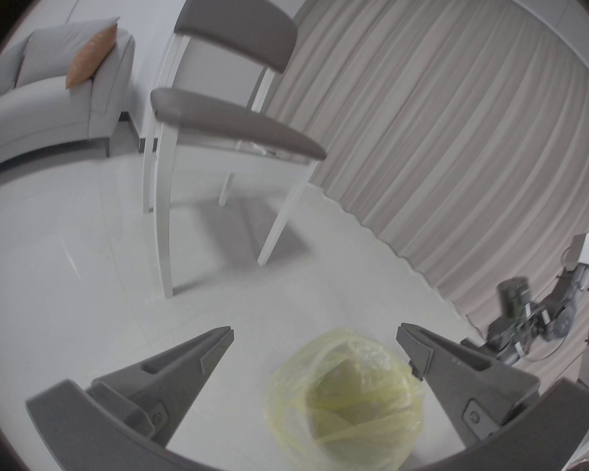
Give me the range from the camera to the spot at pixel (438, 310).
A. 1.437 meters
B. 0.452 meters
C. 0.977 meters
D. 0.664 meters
C.

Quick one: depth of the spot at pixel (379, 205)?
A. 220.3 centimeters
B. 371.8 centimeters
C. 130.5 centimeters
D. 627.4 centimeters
C.

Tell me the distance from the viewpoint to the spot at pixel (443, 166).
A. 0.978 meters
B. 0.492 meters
A.

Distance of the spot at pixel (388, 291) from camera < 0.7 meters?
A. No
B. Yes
A.

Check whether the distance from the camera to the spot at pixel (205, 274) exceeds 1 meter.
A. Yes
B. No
B.

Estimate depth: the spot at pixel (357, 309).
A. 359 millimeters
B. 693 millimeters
B.

